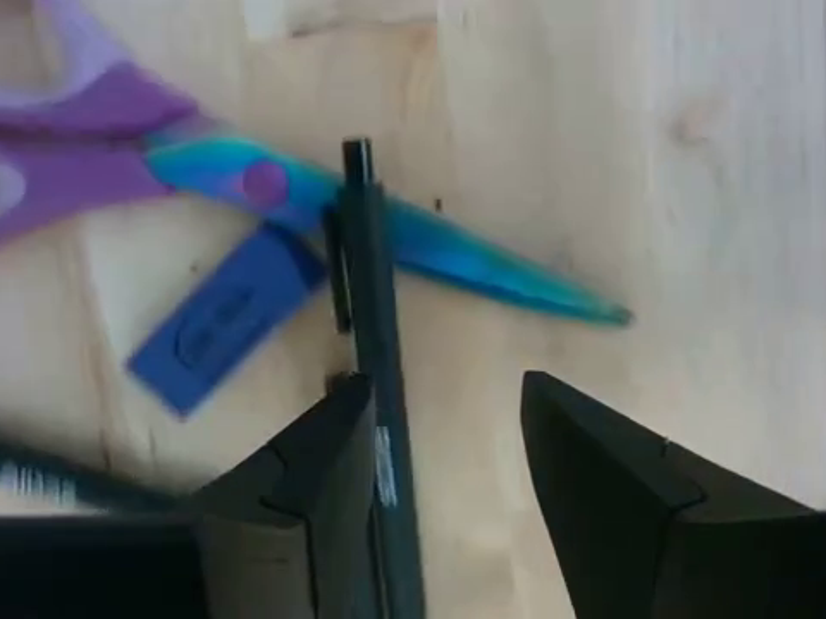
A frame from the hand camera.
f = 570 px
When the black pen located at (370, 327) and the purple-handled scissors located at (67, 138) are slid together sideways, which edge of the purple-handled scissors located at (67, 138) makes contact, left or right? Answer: Right.
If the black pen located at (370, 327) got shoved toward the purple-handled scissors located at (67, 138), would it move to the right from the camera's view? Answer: No.
